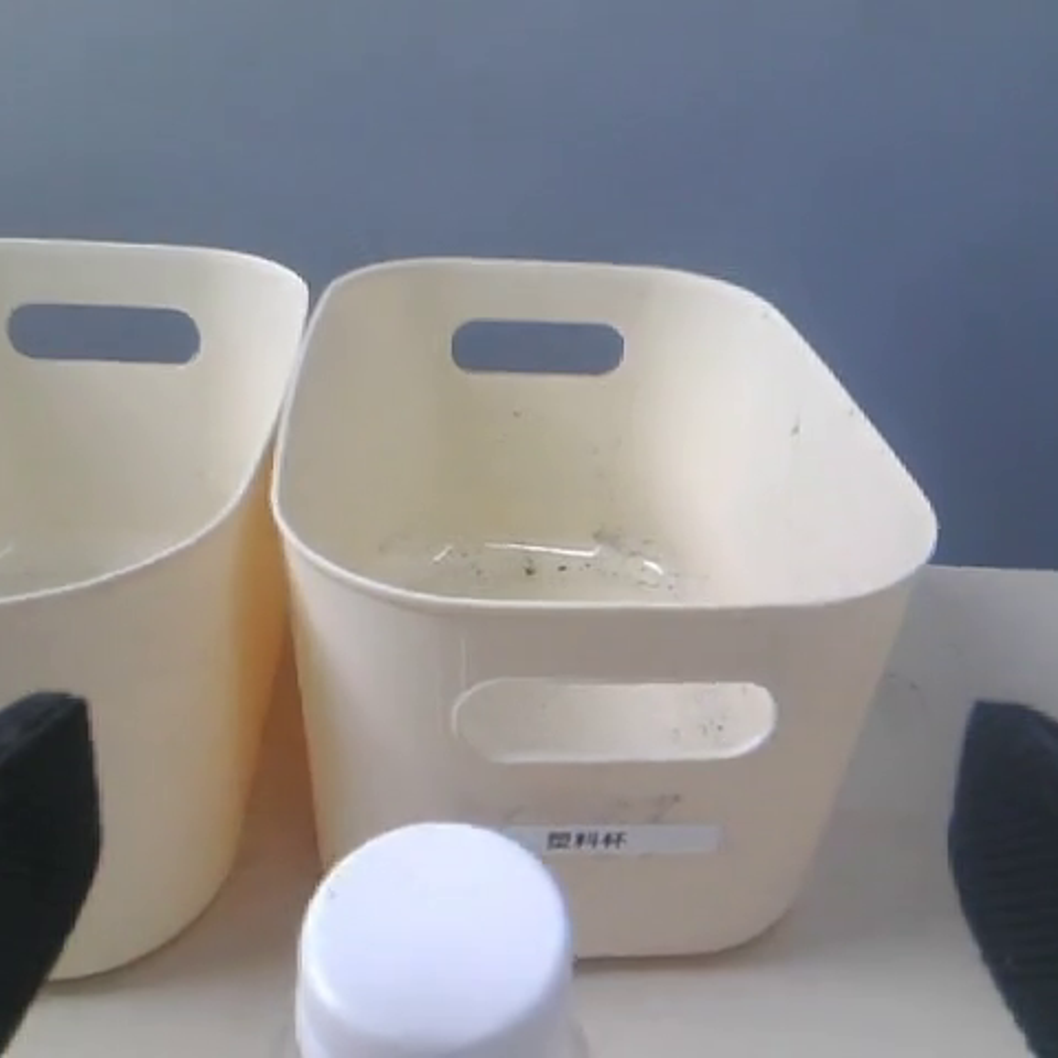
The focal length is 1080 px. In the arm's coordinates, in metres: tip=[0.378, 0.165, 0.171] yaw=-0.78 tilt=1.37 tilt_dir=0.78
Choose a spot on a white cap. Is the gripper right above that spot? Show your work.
White cap: pixel (435, 937)
Going straight down, the gripper lands at: (513, 1017)
Offset right in the image ≈ -0.011 m
Offset up in the image ≈ 0.011 m
Image right, in the arm's axes = (cos(yaw), sin(yaw)) = (cos(-0.78), sin(-0.78)) = (0.711, -0.703)
Image up, in the arm's axes = (-sin(yaw), cos(yaw)) = (0.703, 0.711)
Move = offset right × image right + offset up × image up = -0.011 × (0.711, -0.703) + 0.011 × (0.703, 0.711) = (0.000, 0.016) m
Target = tip + move = (0.378, 0.165) + (0.000, 0.016) = (0.378, 0.181) m
Length of the move = √(0.000² + 0.016²) = 0.016 m
Lined up (within 0.02 m)? 0.016 < 0.02, so yes
